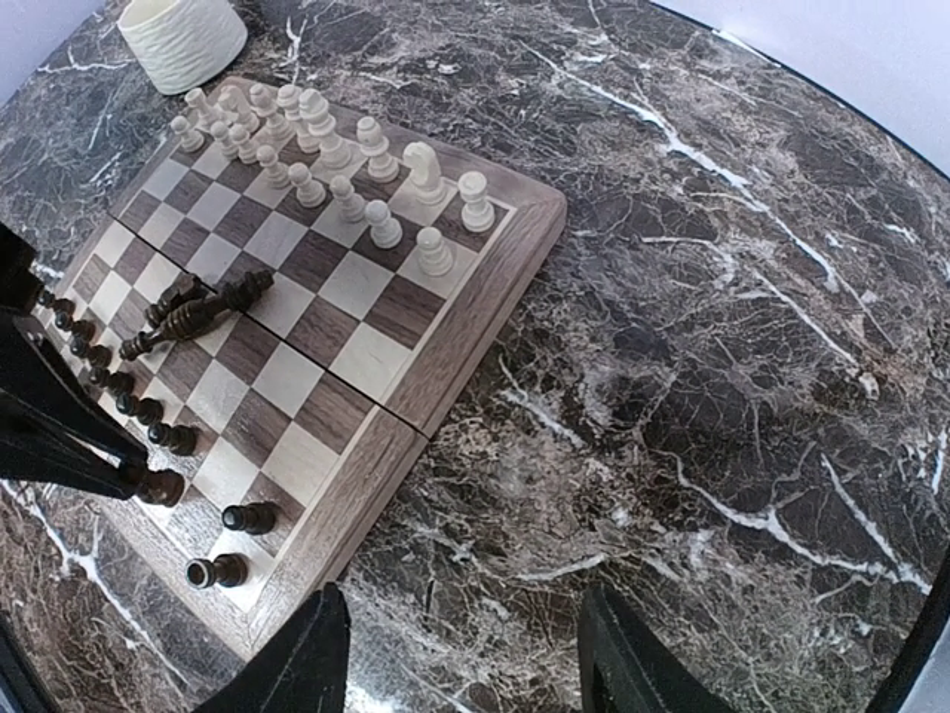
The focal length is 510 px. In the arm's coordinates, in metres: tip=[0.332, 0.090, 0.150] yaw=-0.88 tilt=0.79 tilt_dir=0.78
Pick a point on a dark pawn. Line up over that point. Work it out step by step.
Dark pawn: pixel (256, 519)
Spot straight below the gripper: (492, 567)
Gap right in the image ≈ -0.103 m
Gap up in the image ≈ 0.020 m
Image right, in the arm's axes = (cos(yaw), sin(yaw)) = (cos(-0.88), sin(-0.88)) = (0.637, -0.771)
Image up, in the arm's axes = (-sin(yaw), cos(yaw)) = (0.771, 0.637)
Move = gap right × image right + gap up × image up = -0.103 × (0.637, -0.771) + 0.020 × (0.771, 0.637) = (-0.050, 0.092) m
Goal = tip + move = (0.332, 0.090) + (-0.050, 0.092) = (0.282, 0.182) m
Distance to move = √((-0.050)² + 0.092²) = 0.105 m
Lined up before the move (within 0.02 m)? 0.105 ≥ 0.02, so no
